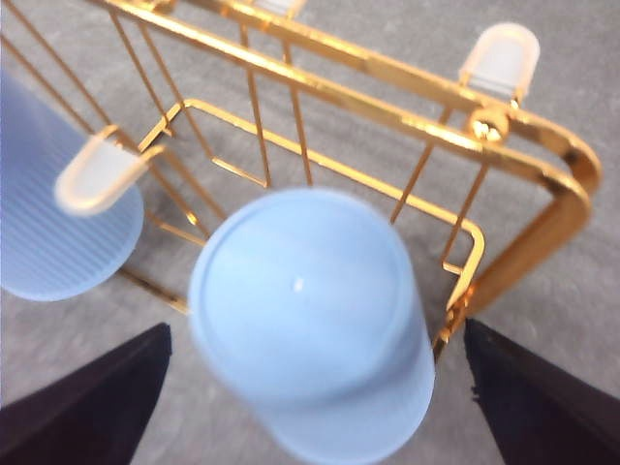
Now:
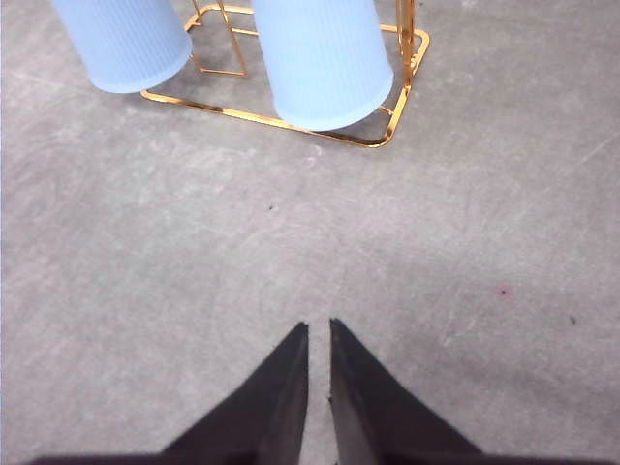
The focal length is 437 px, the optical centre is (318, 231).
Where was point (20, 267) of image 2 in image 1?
out of view
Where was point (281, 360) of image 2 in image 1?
on the gripper
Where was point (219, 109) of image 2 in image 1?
[178, 299]
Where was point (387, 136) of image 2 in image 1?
hidden
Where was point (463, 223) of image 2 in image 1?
out of view
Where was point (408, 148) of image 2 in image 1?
[432, 447]
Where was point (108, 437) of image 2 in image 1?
out of view
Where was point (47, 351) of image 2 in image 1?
out of view
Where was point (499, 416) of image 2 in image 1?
out of view
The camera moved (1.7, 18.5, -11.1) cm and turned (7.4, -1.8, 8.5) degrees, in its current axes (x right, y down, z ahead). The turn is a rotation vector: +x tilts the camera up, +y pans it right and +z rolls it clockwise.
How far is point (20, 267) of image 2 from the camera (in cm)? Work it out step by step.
Same point in image 1: out of view, so can't triangulate
Depth by eye ≈ 31.3 cm
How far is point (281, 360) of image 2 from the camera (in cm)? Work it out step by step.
Same point in image 1: it moves with the camera, so can't triangulate
Depth by eye ≈ 9.9 cm
